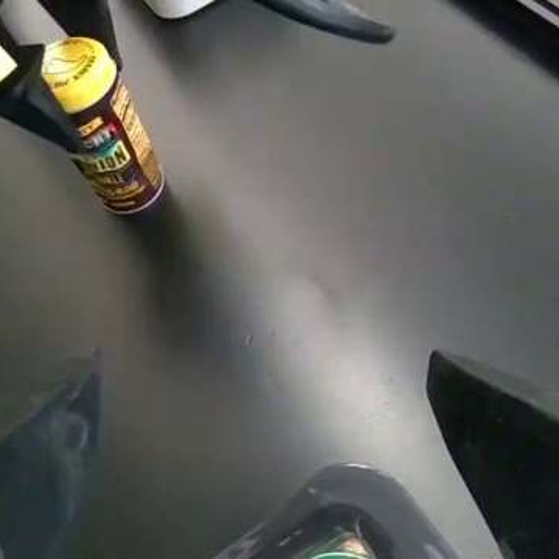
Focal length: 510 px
Q1. How far sideways must you move the gripper to be aligned with the round yellow lid?
A1. left 8.5 cm

Q2. need the TCP aimed at the round yellow lid, camera frame up or down?
A2. up

Q3. How far forward along the approach axis does the round yellow lid sit relative to the gripper's fingertips?
A3. 18.6 cm

